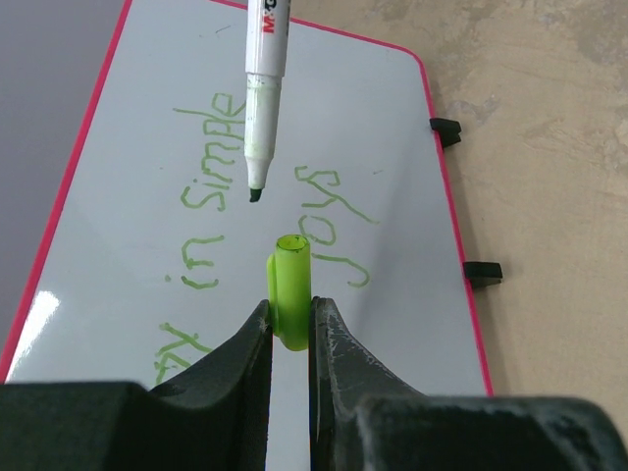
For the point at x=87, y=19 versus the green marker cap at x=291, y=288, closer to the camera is the green marker cap at x=291, y=288.
